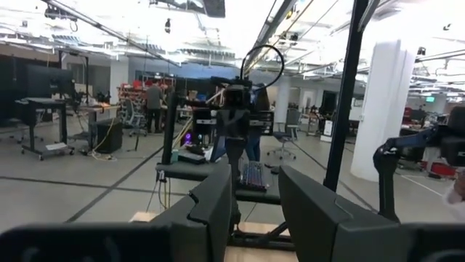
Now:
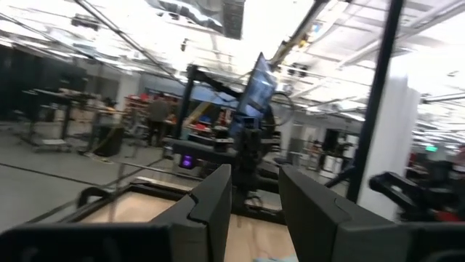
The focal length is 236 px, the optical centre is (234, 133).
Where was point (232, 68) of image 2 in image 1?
[221, 43]
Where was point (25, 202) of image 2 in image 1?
[43, 215]
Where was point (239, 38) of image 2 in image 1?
[222, 16]
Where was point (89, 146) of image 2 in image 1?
[90, 145]
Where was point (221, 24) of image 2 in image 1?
[201, 5]
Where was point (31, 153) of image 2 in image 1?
[37, 161]
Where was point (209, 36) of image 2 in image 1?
[193, 14]
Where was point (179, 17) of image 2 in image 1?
[158, 2]
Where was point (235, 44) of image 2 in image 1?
[220, 21]
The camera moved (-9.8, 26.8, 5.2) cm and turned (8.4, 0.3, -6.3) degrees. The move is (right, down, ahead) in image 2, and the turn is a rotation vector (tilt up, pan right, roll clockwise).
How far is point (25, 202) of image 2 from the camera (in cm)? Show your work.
Match in image 1: (43, 215)
Lens distortion: small
Without the rotation = (43, 215) rotated by (-8.4, -0.3, 6.3) degrees = (19, 233)
Disparity in y = 233 - 202 = 31 px
Pixels from centre = 233 - 133 = 100 px
Depth = (focal length * move down - pixels from centre * move ahead) / disparity = (236 * 26.8 - 100 * 5.2) / 31 = (6324.8 - 520) / 31 = 5804.8 / 31 = 187.3 cm
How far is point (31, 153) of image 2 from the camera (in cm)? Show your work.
Match in image 1: (37, 161)
Lens distortion: small
Without the rotation = (37, 161) rotated by (-8.4, -0.3, 6.3) degrees = (27, 174)
Disparity in y = 174 - 153 = 21 px
Pixels from centre = 174 - 133 = 41 px
Depth = (focal length * move down - pixels from centre * move ahead) / disparity = (236 * 26.8 - 41 * 5.2) / 21 = (6324.8 - 213.2) / 21 = 6111.6 / 21 = 291.0 cm
